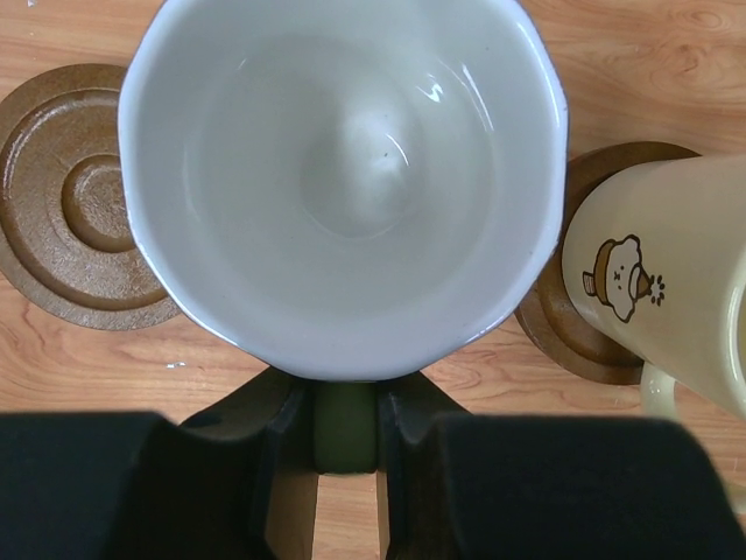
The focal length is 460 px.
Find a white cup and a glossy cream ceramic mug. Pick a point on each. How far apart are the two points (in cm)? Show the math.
White cup: at (343, 166), depth ≈ 11.7 cm
Glossy cream ceramic mug: at (654, 253), depth ≈ 13.6 cm
Gap in the image plane ≈ 9.5 cm
Depth gap = 13.6 - 11.7 = 1.9 cm
Distance = √(gap in the image plane² + depth gap²) = √(9.5² + 1.9²) = 9.7 cm
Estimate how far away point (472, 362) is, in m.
0.216
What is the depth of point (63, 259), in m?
0.193
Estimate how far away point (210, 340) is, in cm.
21.0
